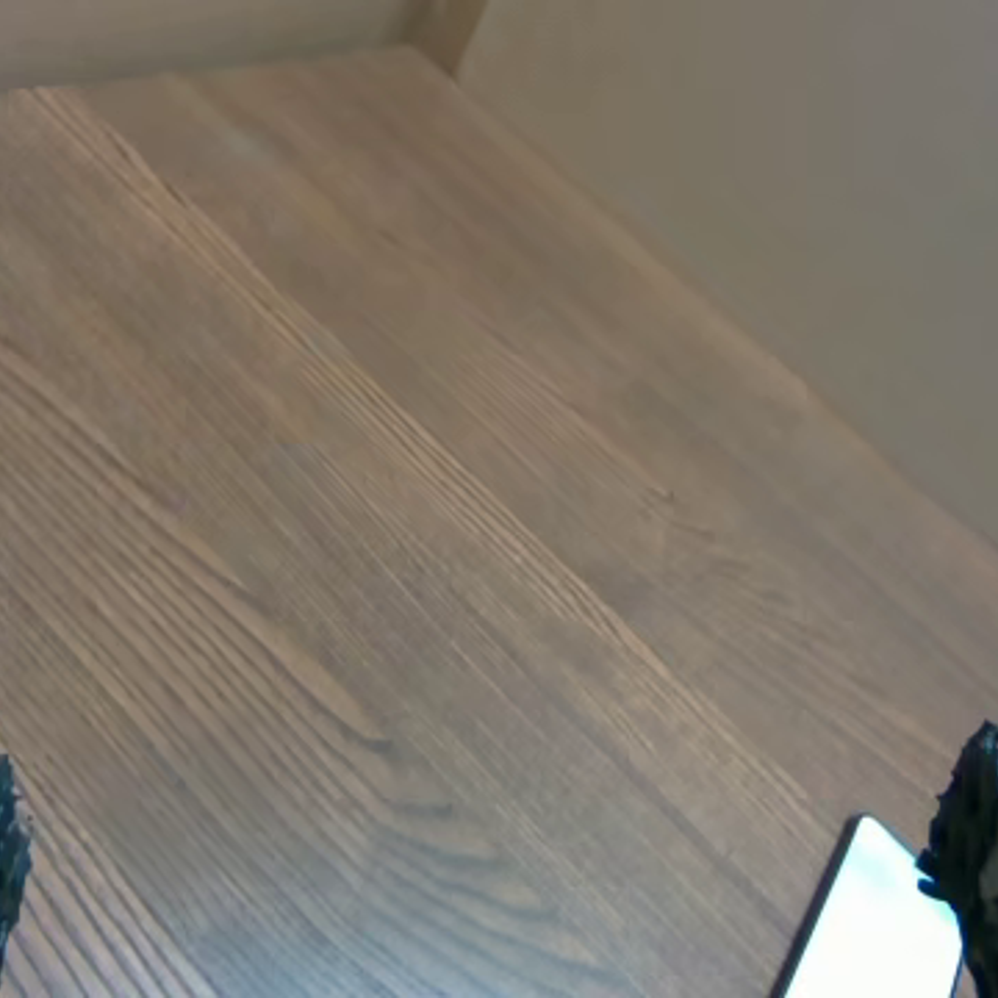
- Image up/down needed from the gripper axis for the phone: down
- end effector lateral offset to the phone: 21 cm to the right
